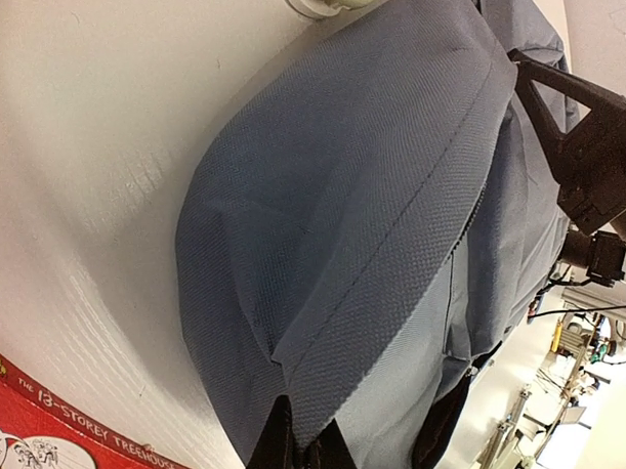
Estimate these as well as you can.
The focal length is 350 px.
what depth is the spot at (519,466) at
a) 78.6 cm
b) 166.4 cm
a)
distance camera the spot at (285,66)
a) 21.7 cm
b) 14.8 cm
b)
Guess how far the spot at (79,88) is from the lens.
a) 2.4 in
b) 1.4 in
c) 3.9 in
c)
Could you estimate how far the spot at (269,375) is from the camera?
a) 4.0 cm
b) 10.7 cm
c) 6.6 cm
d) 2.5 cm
b)
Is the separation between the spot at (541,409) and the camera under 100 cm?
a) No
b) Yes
a)
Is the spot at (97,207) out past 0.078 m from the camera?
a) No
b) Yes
b)
